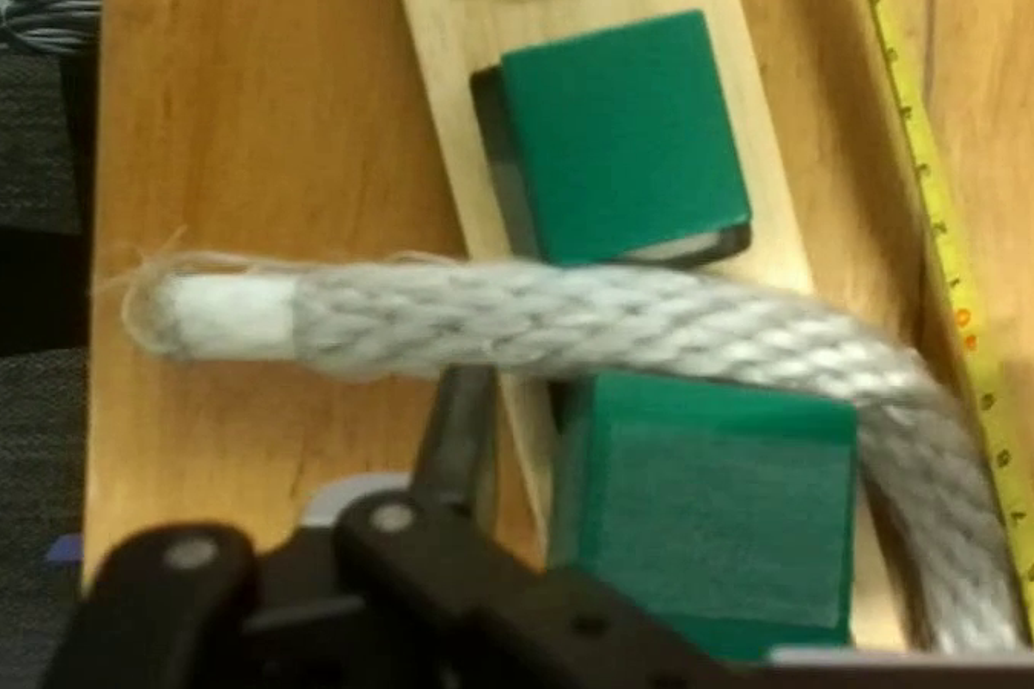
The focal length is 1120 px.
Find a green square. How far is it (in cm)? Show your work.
Position in the image: (610, 95)
Edge pixels: (596, 32), (650, 260)
Size in the image = √((650 − 596)² + (260 − 32)²) = 234 px
Physical size ≈ 3.5 cm
Depth = focal length × physical size ÷ size in the image = 1120 × 3.5 ÷ 234 = 16.8 cm
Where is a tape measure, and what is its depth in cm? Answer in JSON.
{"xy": [950, 279], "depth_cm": 18.7}
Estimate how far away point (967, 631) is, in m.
0.183
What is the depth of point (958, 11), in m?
0.202
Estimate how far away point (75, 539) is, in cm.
105.7
